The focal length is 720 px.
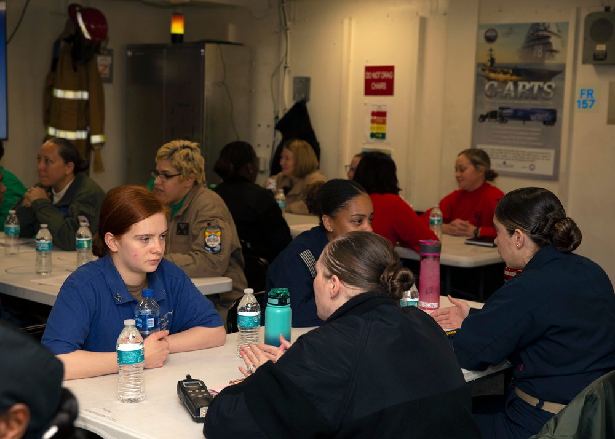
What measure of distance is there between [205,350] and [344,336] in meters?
0.98

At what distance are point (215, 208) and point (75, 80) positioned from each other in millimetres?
3487

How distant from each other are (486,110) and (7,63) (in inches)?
163

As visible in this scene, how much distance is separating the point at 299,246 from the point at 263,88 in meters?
4.88

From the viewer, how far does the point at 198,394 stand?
1.99 meters

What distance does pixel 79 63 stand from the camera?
6621 millimetres

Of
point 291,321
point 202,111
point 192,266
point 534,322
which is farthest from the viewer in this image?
point 202,111

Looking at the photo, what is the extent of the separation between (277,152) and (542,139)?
2.66 meters

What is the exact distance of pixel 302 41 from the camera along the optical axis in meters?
7.40

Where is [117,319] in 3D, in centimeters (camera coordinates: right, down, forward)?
(-62, 33, 235)

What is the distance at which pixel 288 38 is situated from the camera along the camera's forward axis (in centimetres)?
748

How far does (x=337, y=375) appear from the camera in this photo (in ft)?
5.22

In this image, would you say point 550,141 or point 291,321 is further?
point 550,141

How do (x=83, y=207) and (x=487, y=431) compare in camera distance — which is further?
(x=83, y=207)

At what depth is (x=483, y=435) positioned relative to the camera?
2.42 meters

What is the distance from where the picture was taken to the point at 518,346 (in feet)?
7.70

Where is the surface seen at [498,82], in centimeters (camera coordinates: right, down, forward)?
(160, -115, 600)

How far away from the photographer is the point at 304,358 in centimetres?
163

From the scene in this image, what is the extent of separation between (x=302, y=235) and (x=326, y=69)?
443cm

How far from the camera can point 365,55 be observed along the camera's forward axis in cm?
688

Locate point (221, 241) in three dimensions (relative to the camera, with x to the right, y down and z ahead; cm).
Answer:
(-45, 12, 372)

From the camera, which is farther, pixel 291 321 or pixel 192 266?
pixel 192 266

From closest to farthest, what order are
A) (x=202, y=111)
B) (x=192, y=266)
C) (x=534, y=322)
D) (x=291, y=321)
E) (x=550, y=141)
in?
1. (x=534, y=322)
2. (x=291, y=321)
3. (x=192, y=266)
4. (x=550, y=141)
5. (x=202, y=111)
